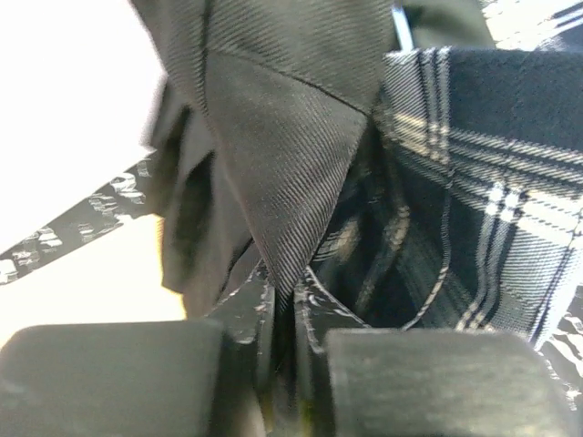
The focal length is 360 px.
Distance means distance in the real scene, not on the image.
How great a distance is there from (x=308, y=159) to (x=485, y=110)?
6.0cm

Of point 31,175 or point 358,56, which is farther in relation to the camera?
point 31,175

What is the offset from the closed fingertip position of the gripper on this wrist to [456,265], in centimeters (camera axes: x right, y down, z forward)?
(7.1, -0.1, 0.1)

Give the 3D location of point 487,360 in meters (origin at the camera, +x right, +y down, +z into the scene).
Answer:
(0.018, 0.013, 0.033)

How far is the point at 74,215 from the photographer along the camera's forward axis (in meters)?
0.54

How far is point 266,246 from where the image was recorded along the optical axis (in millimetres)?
118

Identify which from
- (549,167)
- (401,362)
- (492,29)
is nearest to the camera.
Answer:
(401,362)

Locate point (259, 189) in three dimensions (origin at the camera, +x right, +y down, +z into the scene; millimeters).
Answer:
(-11, -11, 121)

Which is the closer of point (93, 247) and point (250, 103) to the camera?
point (250, 103)

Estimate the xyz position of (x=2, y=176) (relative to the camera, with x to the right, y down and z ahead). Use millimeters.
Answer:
(-358, -56, 433)

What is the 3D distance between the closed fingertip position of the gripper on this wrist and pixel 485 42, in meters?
0.17

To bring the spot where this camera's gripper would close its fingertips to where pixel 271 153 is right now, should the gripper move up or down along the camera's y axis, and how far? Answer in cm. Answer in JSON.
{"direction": "up", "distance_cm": 4.2}

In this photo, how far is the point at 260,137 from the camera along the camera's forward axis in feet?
0.40

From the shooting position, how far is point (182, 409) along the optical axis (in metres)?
0.04

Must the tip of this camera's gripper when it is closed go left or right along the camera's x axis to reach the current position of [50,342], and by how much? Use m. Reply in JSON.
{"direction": "left", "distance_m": 0.021}

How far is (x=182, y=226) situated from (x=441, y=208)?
0.19 meters

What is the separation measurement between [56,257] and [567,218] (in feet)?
1.91

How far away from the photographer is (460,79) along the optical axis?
0.381 feet

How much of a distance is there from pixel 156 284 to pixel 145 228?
3.08 inches

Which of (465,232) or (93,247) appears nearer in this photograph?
(465,232)

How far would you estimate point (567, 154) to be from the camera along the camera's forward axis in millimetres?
103

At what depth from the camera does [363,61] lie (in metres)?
0.12

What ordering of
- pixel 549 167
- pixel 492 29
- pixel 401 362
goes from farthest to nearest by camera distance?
1. pixel 492 29
2. pixel 549 167
3. pixel 401 362

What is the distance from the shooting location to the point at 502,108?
0.11 meters

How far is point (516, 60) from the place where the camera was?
0.11m

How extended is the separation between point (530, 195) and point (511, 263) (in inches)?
1.05

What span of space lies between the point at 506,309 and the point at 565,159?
0.06 m
